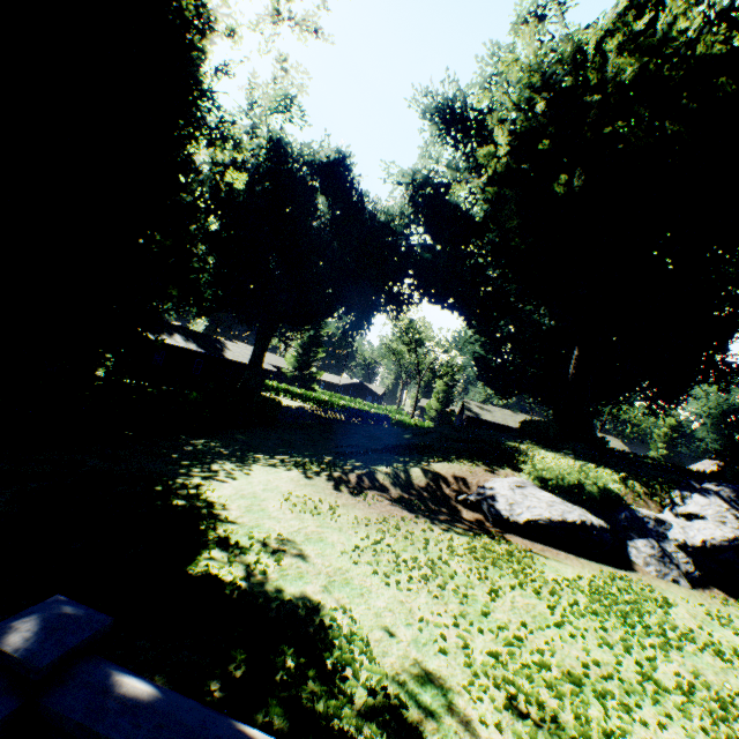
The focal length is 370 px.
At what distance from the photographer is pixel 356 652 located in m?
4.10

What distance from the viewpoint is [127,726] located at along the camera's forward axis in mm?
1876

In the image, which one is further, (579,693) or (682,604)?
(682,604)

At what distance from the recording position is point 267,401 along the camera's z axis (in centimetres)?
2458

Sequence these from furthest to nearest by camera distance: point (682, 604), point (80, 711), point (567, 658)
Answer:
1. point (682, 604)
2. point (567, 658)
3. point (80, 711)

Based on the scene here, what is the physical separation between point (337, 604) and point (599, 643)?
13.7 feet

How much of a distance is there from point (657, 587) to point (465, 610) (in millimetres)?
7096

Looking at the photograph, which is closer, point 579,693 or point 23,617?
point 23,617

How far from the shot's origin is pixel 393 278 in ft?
122

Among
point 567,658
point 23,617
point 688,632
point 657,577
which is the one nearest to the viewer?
point 23,617

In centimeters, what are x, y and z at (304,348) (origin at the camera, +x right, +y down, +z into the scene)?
(-1268, -415, 7181)

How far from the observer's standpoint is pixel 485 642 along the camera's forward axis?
16.4 ft

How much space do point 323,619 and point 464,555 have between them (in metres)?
4.57

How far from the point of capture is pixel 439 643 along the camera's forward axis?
471 centimetres

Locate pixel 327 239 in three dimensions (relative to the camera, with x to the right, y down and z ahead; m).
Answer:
(-4.31, -13.29, 37.81)

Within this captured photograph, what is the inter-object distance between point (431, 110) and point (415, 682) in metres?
37.2

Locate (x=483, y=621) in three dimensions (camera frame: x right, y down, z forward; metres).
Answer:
(1.68, 3.74, 5.47)

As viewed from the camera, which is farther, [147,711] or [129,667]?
[129,667]

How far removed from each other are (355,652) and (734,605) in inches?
442

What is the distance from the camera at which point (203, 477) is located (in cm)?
962

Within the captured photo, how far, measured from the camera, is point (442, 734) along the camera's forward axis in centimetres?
335

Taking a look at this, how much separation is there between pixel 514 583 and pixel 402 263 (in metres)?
31.9

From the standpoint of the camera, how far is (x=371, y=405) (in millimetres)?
78188
